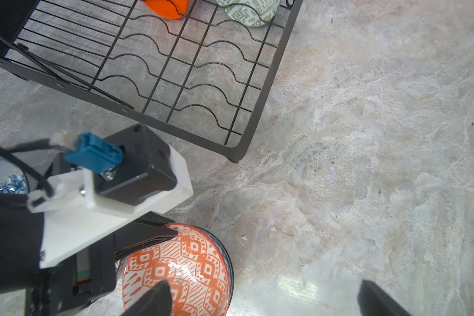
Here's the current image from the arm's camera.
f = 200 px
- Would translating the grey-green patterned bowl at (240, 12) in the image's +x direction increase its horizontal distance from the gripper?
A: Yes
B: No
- B: No
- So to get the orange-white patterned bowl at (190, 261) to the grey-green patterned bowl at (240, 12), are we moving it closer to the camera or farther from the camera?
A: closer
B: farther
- B: farther
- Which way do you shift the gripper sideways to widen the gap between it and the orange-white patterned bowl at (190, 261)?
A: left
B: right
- B: right
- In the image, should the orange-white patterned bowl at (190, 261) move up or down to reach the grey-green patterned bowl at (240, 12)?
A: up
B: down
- A: up
